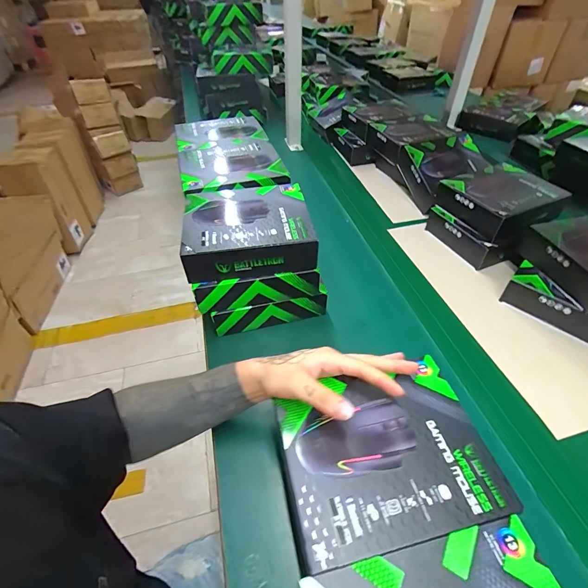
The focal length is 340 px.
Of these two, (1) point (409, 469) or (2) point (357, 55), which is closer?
(1) point (409, 469)

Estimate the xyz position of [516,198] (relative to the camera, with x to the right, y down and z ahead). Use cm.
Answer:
(41.1, -17.6, 62.3)

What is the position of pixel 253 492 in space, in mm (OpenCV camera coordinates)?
(-46, 227, 386)

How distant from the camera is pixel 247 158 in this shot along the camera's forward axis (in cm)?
62.3

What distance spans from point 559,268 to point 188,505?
3.622 feet

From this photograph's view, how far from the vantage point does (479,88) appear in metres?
2.007

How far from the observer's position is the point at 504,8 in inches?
68.67

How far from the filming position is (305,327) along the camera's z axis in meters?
0.567

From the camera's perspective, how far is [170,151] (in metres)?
2.604

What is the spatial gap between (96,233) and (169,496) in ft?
4.683

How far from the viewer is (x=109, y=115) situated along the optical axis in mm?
1875

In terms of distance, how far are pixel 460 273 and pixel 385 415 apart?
42.5 cm

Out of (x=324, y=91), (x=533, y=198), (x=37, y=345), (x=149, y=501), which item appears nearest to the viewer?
(x=533, y=198)

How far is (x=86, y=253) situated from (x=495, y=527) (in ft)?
6.402

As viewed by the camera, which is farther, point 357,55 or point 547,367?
point 357,55

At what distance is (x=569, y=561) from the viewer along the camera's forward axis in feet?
1.100

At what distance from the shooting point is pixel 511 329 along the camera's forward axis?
1.850 feet

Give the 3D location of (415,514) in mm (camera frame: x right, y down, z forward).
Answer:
(99, 180, 277)

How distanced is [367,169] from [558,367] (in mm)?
677

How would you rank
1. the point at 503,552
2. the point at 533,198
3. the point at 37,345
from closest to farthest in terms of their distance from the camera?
the point at 503,552, the point at 533,198, the point at 37,345

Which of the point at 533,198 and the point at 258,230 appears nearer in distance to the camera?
the point at 258,230

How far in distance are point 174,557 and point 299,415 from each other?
0.381 metres

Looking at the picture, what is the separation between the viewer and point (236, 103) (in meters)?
1.090
